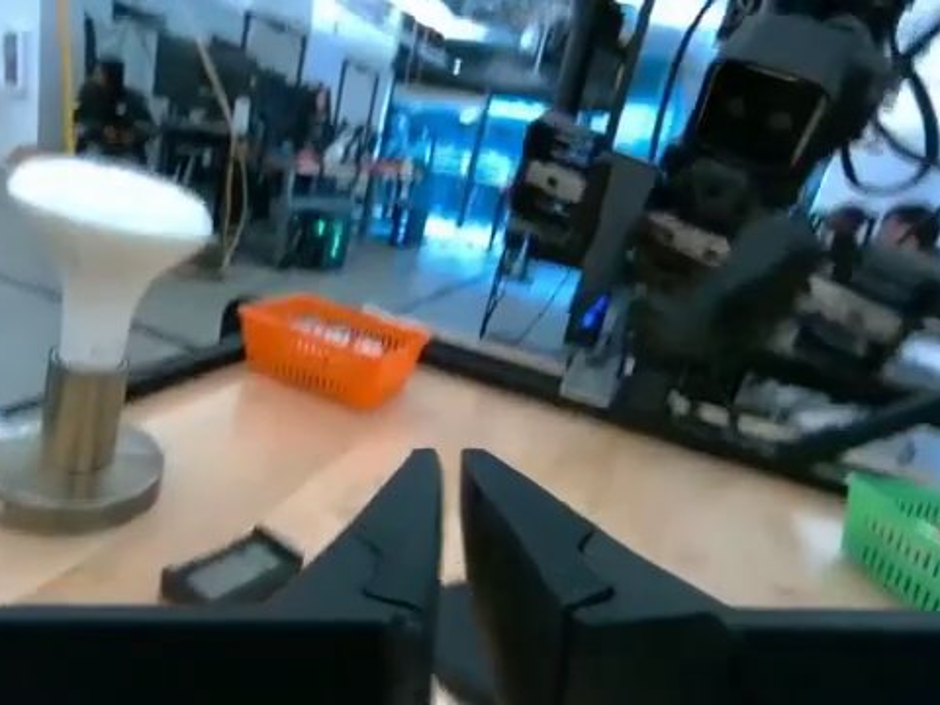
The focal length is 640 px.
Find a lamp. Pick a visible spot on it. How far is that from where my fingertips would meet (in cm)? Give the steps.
Where the fingertips would meet: at (445, 469), depth ≈ 11.0 cm
Lamp: at (65, 467), depth ≈ 33.7 cm
Forward = object depth - fingertip depth = 33.7 - 11.0 = 22.7 cm
Right of the fingertips ≈ -18.2 cm
Down from the fingertips ≈ 3.9 cm
Distance = sqrt(forward^2 + right^2 + down^2) = sqrt(22.7^2 + (-18.2)^2 + 3.9^2) = 29.4 cm
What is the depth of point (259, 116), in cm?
417.7
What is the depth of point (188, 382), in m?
0.54
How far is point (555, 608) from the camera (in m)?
0.06
